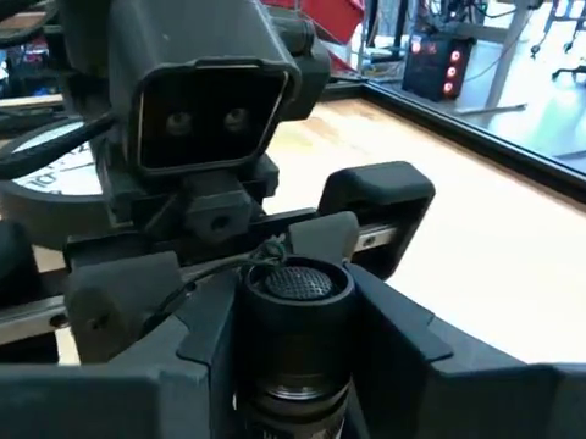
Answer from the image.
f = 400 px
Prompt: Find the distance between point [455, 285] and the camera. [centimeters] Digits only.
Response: 28.8

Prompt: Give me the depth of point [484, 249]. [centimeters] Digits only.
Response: 32.7

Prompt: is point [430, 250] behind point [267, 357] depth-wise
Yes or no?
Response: Yes

